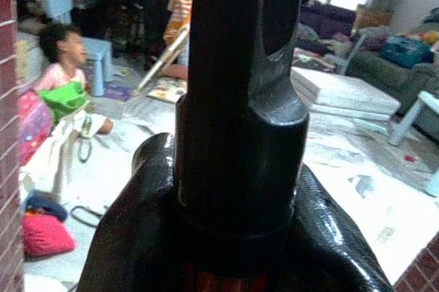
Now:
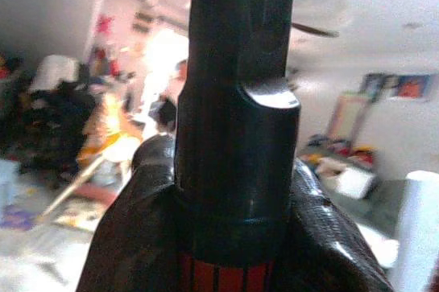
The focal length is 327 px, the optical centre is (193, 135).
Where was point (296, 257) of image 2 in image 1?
on the gripper
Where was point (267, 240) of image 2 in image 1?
on the gripper
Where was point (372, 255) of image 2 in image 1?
on the gripper
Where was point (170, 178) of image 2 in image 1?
on the gripper
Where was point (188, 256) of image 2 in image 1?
on the gripper
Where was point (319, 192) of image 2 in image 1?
on the gripper
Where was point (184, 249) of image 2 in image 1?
on the gripper
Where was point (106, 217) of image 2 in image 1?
on the gripper
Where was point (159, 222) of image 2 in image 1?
on the gripper
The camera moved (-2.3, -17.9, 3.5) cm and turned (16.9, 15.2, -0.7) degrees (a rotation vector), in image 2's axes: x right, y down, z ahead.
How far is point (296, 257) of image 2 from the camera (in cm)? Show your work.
Same point in image 1: it moves with the camera, so can't triangulate
Depth by eye ≈ 6.1 cm
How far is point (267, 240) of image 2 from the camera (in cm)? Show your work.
Same point in image 1: it moves with the camera, so can't triangulate
Depth by eye ≈ 6.2 cm
